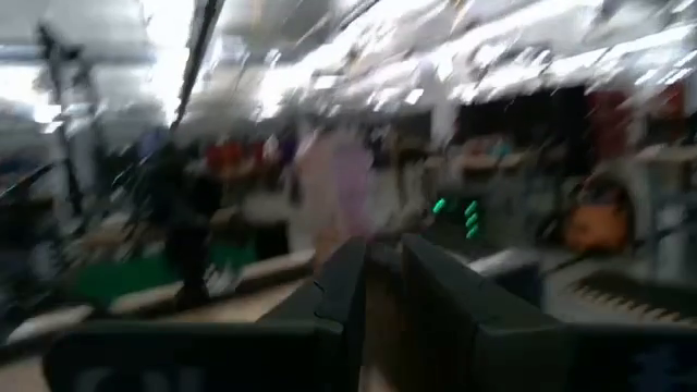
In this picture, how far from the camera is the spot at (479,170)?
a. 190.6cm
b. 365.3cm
b
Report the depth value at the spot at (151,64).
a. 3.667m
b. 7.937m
a
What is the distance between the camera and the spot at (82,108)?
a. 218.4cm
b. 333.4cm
b
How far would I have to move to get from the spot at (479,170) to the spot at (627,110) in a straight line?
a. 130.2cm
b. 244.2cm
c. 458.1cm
a
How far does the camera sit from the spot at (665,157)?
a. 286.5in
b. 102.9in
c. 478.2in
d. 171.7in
b
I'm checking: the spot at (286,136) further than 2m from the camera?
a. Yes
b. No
a
